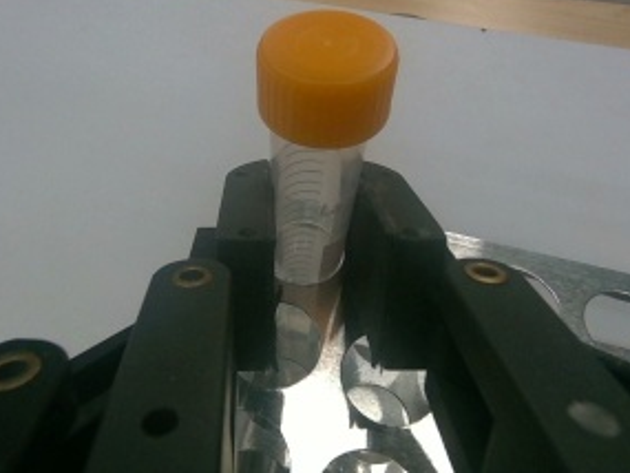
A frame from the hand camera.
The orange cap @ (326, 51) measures 1.9 cm across.
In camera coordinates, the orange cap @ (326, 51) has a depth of 6.5 cm.
